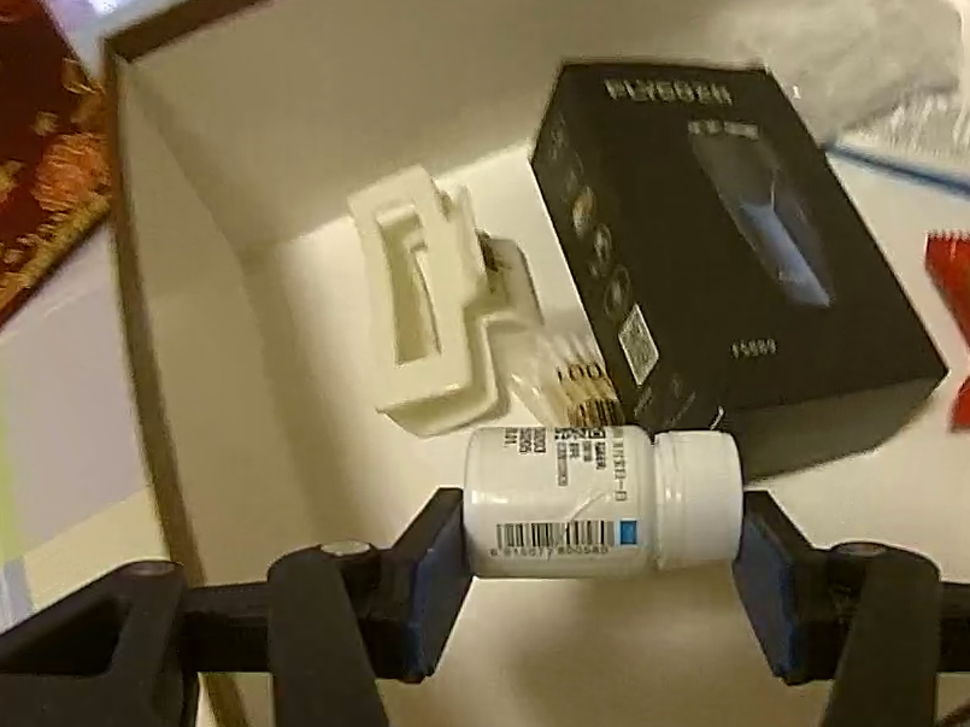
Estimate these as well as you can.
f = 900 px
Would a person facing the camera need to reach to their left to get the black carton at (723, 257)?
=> Yes.
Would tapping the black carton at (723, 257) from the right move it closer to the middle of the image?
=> Yes.
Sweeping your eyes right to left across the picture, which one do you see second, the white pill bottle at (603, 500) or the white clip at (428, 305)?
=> The white clip.
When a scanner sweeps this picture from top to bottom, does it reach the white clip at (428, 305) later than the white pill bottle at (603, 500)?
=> No.
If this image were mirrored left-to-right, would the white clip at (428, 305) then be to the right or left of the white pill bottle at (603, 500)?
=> Right.
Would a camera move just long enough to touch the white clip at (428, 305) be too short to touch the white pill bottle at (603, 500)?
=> No.
